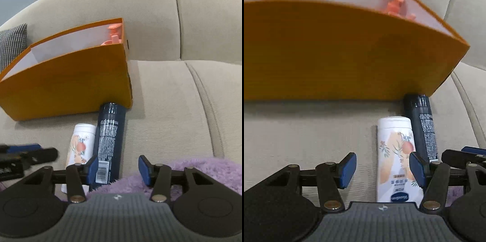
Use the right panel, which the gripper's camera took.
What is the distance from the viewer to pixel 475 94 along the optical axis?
0.354 meters

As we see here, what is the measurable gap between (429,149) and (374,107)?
9.5cm

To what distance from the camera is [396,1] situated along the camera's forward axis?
0.836ft

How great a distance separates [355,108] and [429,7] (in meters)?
0.321

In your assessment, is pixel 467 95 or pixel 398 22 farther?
pixel 467 95

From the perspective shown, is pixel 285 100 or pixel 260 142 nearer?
pixel 260 142

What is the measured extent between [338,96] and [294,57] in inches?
3.30

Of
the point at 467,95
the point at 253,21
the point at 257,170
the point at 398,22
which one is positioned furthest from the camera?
the point at 467,95

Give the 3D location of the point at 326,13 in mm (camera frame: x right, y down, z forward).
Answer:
(-31, -80, 105)

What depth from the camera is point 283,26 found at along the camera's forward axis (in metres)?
0.104

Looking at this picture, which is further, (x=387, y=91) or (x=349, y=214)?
(x=387, y=91)

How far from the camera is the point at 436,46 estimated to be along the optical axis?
15.7 cm

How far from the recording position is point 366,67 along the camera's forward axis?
0.169 m

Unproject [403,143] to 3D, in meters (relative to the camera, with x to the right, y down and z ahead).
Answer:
(0.043, 0.025, 0.182)

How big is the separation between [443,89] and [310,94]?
26.2 centimetres

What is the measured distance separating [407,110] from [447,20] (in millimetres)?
323

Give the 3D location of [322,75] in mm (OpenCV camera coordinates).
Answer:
(-45, -47, 166)

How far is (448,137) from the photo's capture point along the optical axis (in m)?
0.252

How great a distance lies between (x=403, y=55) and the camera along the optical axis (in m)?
0.162

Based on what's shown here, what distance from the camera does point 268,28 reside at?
101mm

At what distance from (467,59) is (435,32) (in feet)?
1.399

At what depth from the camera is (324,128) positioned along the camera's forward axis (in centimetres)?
19.7

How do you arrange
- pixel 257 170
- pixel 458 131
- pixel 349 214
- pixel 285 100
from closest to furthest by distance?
1. pixel 349 214
2. pixel 257 170
3. pixel 285 100
4. pixel 458 131
